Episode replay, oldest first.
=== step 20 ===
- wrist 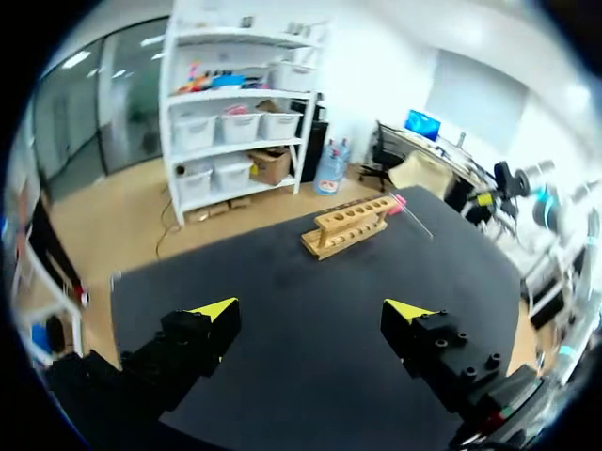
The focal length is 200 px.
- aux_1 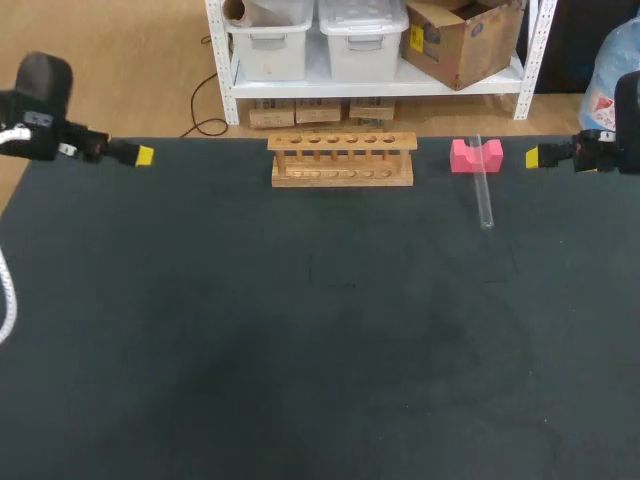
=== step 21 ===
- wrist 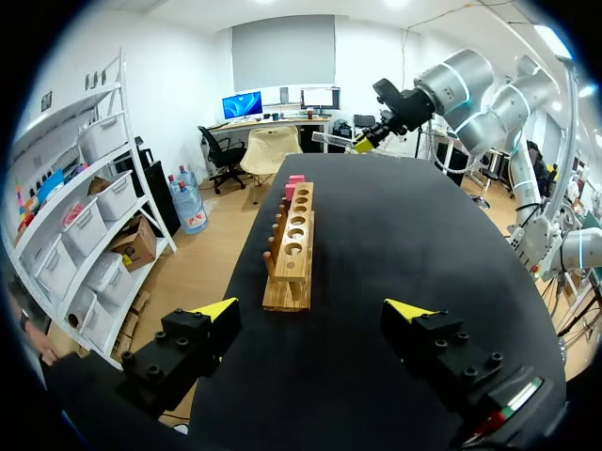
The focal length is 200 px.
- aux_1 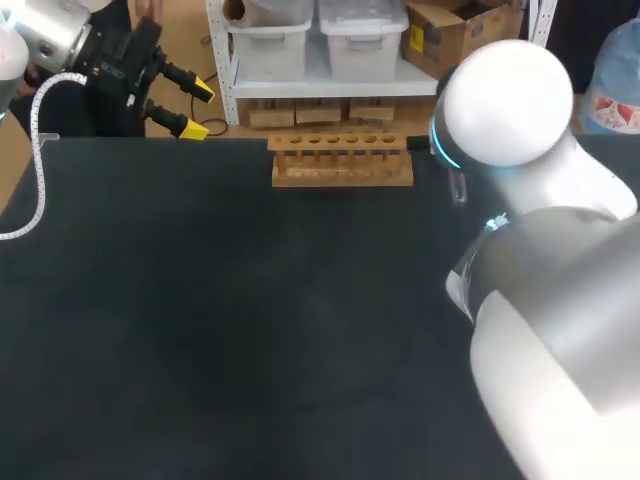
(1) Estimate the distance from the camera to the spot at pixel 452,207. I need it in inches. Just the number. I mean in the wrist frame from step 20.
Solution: 83.3
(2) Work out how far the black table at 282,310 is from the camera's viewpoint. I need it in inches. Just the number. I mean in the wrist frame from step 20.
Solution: 11.8
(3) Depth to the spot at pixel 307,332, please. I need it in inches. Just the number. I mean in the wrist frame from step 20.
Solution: 10.9
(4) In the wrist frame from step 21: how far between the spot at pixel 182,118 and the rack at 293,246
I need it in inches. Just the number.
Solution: 100.5
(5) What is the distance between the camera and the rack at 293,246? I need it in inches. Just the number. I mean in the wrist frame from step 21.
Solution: 10.3
